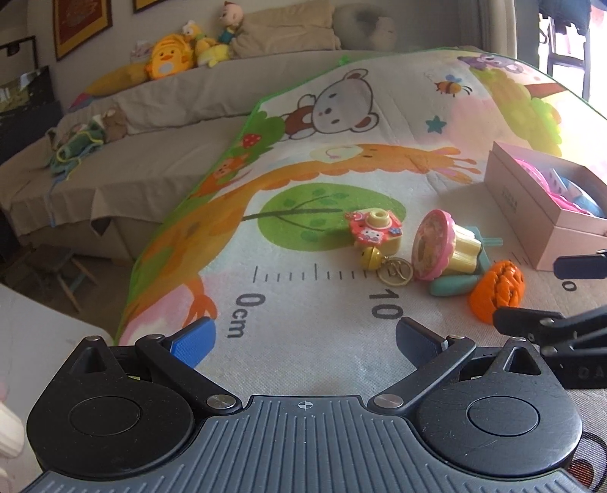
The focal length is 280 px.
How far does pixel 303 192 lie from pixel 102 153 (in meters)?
1.219

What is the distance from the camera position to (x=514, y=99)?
1.371 feet

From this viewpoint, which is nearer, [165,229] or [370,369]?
[370,369]

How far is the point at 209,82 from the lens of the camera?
1096 mm

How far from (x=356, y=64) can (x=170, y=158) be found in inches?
24.16

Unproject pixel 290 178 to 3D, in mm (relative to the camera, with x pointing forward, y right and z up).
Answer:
(387, -20, 100)

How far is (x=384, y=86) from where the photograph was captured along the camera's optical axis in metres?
0.579

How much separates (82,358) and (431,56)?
0.847 meters

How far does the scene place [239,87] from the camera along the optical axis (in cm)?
109.0

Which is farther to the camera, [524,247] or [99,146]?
[99,146]

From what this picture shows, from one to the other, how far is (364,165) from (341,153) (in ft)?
0.253

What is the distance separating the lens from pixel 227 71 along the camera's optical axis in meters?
1.059

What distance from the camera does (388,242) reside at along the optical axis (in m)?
0.234

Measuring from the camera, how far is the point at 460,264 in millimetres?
188

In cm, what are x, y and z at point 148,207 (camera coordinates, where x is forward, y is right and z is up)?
(79.1, -48.8, 13.5)

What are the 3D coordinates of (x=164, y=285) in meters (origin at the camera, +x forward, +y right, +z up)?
(0.271, -0.147, -0.037)

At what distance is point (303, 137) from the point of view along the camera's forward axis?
25.83 inches

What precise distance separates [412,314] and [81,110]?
2.000 meters

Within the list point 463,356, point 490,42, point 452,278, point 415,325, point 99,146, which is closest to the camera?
point 463,356

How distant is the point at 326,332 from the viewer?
0.185m

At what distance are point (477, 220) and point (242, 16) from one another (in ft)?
4.649

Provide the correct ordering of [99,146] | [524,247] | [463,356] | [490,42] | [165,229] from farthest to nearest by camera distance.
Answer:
1. [99,146]
2. [490,42]
3. [165,229]
4. [524,247]
5. [463,356]

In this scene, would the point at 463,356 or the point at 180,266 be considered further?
the point at 180,266
